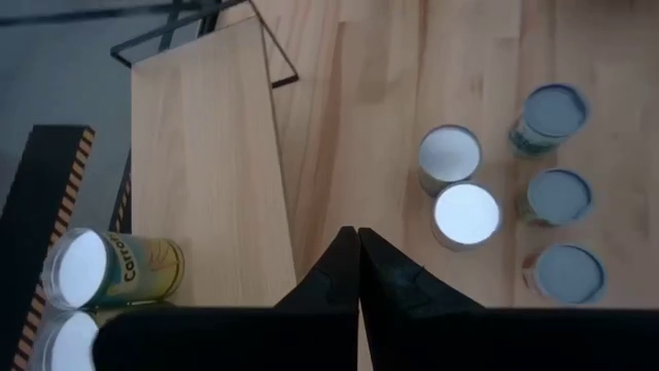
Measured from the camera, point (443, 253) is 438 mm away.
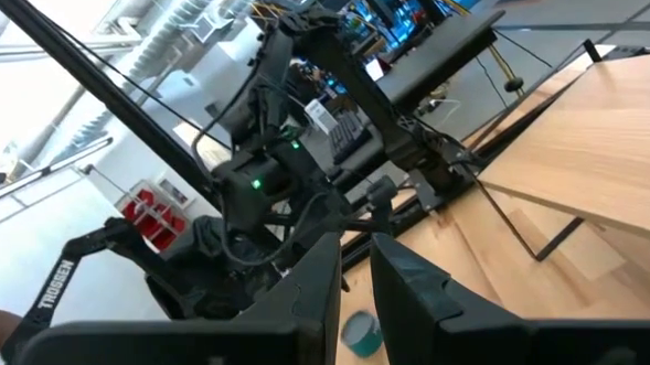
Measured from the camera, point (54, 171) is 3115 mm away.
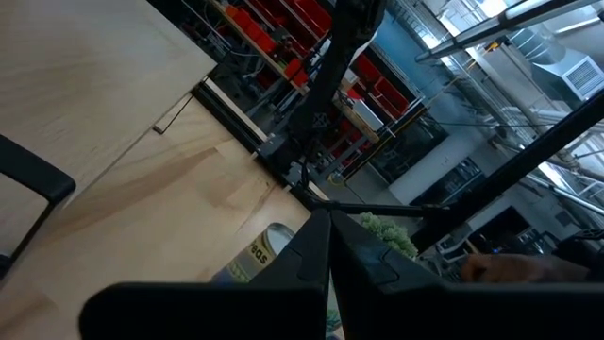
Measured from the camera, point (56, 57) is 187 mm away.
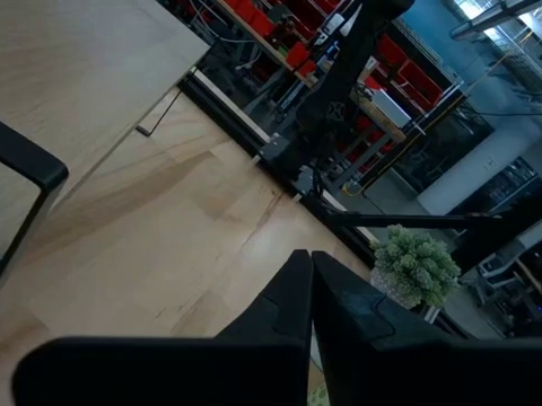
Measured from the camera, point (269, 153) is 726 mm away.
